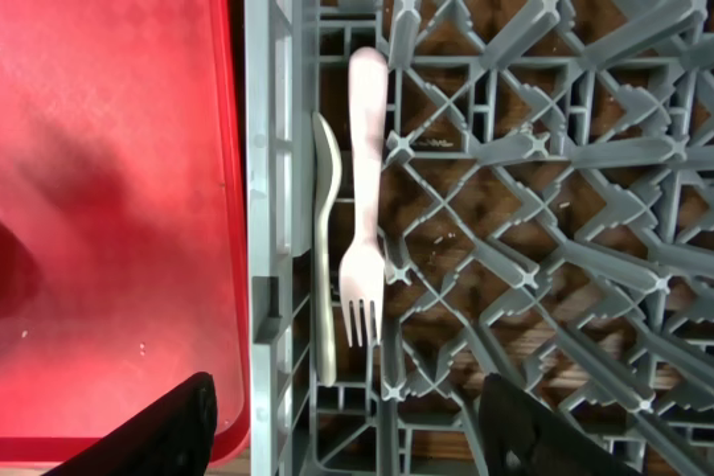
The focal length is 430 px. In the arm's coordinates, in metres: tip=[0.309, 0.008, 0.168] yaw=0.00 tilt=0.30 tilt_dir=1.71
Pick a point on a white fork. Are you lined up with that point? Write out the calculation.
White fork: pixel (365, 251)
Going straight down, the gripper lands at: (360, 269)
Error right in the picture ≈ 0.002 m
Error up in the picture ≈ 0.009 m
Picture right, in the arm's axes = (cos(yaw), sin(yaw)) = (cos(0.00), sin(0.00)) = (1.000, 0.000)
Picture up, in the arm's axes = (-sin(yaw), cos(yaw)) = (0.000, 1.000)
Move = error right * picture right + error up * picture up = 0.002 * (1.000, 0.000) + 0.009 * (0.000, 1.000) = (0.002, 0.009) m
New position = tip + move = (0.309, 0.008) + (0.002, 0.009) = (0.311, 0.017) m
Distance to move = sqrt(0.002^2 + 0.009^2) = 0.009 m
Lined up (within 0.02 m)? 0.009 < 0.02, so yes
